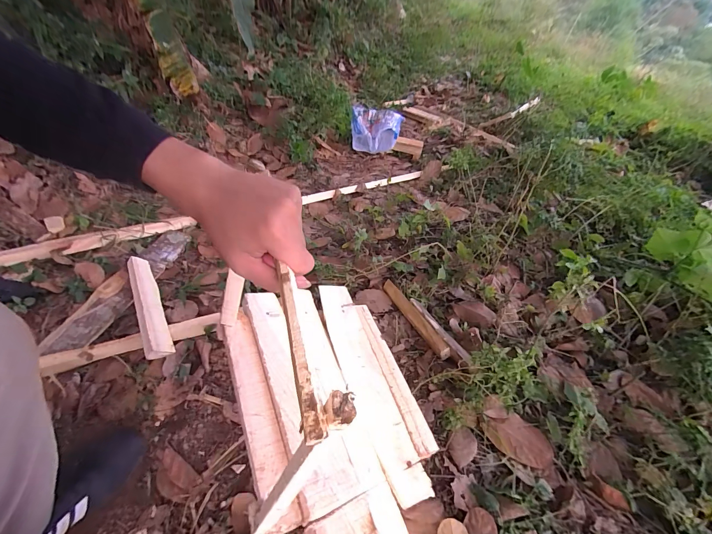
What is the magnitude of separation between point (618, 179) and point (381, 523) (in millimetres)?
1863

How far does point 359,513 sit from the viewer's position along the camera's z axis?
35.2 cm

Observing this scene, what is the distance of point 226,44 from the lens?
2072 mm

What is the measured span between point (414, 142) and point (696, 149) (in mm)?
1570

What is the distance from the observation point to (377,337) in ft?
1.87

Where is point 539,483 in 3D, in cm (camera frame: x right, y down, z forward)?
(31.0, 36.4, 54.9)

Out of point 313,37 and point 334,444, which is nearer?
point 334,444

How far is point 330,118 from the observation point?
157.9 cm

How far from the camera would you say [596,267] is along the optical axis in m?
0.95

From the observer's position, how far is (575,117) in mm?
2095

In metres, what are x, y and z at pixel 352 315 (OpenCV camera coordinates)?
(-0.007, 0.087, 0.584)

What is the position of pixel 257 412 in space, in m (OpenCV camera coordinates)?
(-0.122, 0.179, 0.401)

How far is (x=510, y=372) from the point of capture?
63.9 cm

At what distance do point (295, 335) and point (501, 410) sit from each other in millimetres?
575

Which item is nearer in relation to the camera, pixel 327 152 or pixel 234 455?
pixel 234 455

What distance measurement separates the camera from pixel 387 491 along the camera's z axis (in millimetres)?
394

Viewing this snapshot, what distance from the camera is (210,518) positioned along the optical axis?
1.682 ft

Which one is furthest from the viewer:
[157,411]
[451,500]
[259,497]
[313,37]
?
[313,37]

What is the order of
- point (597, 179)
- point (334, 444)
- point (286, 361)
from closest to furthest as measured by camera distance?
point (334, 444), point (286, 361), point (597, 179)

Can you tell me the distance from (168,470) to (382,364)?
0.40 m

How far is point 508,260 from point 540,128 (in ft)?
4.08

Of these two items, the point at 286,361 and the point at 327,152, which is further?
the point at 327,152

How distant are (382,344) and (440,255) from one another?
55.0cm
